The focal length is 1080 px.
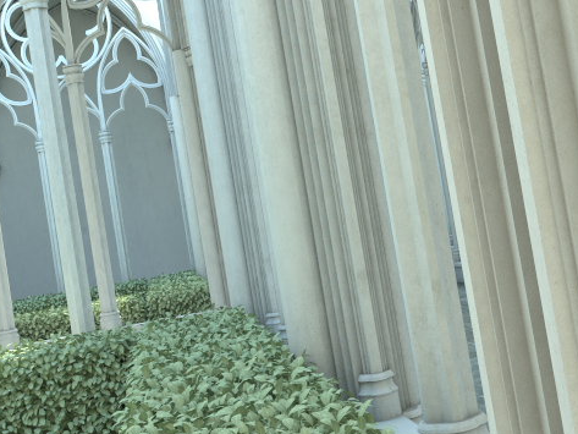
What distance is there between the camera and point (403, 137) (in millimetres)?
3727

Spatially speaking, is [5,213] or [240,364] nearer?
[240,364]

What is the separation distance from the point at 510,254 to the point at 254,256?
7.84m

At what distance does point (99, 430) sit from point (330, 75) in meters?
4.60

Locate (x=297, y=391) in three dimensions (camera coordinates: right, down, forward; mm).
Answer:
(36, 666, 4209)

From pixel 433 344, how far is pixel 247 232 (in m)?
6.13

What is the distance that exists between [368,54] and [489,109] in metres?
1.87

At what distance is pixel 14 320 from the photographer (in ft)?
46.9

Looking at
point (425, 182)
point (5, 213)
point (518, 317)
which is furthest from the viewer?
point (5, 213)

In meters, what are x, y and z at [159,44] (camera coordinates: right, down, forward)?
(-2.71, -3.62, 22.85)

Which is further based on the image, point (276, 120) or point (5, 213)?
point (5, 213)

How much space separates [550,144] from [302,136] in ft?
12.3

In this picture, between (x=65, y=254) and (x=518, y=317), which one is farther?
(x=65, y=254)

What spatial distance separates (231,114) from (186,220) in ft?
42.2

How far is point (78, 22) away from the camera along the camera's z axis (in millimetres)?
26939

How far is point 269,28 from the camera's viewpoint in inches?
209

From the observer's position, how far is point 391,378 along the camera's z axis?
5.16m

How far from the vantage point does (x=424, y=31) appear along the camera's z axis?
2.01 meters

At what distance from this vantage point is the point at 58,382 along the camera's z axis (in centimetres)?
886

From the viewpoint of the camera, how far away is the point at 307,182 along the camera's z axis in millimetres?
5274

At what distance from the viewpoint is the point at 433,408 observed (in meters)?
3.76

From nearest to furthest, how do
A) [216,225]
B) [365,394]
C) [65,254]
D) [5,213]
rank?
[365,394]
[65,254]
[216,225]
[5,213]

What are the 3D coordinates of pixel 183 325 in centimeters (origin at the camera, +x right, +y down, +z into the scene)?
(-80, 83, 849)
